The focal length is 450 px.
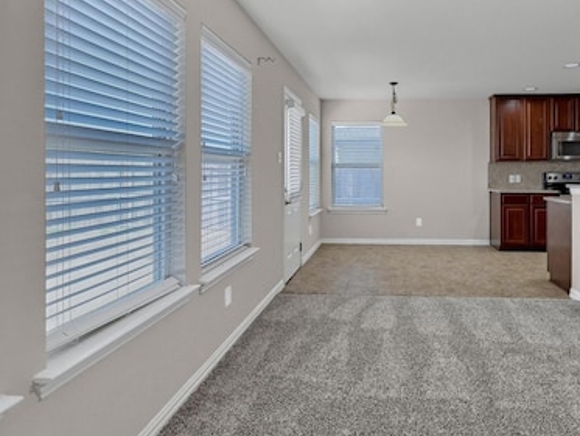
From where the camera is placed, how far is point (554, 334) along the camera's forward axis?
3081 mm

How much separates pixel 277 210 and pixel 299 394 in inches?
86.7

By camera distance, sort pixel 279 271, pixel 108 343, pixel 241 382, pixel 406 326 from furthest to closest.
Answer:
1. pixel 279 271
2. pixel 406 326
3. pixel 241 382
4. pixel 108 343

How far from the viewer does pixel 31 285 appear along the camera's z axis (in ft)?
4.91

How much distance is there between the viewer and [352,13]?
3120mm

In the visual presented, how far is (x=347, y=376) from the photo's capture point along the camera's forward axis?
2.64 meters

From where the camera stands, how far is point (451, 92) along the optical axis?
20.1 feet

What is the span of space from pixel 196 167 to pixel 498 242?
17.3ft

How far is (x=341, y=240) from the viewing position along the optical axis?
23.9 feet

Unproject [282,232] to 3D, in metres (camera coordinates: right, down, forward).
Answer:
(-0.05, 0.13, 4.63)

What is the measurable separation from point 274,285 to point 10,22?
328cm

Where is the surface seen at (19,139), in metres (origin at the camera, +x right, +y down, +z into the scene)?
(-0.76, -0.24, 1.42)

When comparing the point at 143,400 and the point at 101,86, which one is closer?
the point at 101,86

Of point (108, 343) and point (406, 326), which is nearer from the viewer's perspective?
point (108, 343)

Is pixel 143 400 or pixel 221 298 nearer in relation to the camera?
pixel 143 400

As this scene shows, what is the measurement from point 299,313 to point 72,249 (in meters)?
2.35

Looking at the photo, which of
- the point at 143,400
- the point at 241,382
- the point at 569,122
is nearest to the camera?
the point at 143,400

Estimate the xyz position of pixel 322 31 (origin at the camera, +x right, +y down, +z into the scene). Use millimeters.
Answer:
(281, -1544, 3590)

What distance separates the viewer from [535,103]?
19.9ft

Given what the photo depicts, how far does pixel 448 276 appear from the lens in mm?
4958

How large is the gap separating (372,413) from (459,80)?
14.4 feet

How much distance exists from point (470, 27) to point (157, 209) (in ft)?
8.94

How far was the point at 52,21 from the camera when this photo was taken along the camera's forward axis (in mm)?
1536
